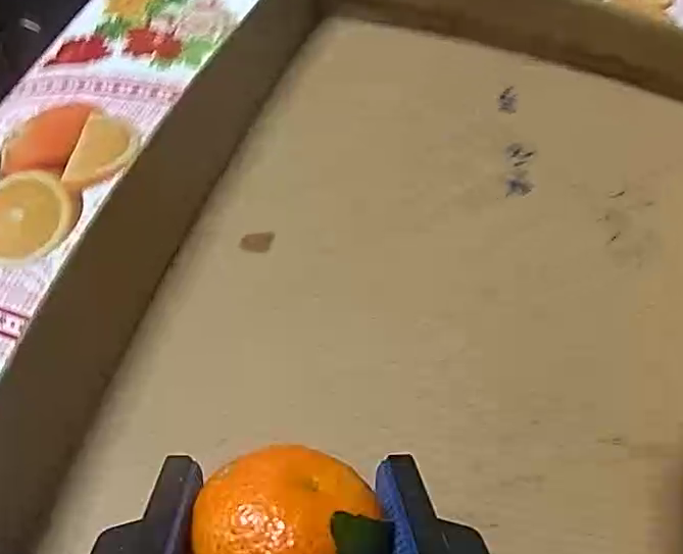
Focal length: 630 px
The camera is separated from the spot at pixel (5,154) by 23 cm.
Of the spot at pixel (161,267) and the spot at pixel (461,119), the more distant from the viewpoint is the spot at pixel (461,119).
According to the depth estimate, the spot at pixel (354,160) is 23 cm from the camera.
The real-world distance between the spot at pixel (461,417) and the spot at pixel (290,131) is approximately 13 cm.
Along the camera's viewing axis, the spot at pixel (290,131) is 24 cm out.
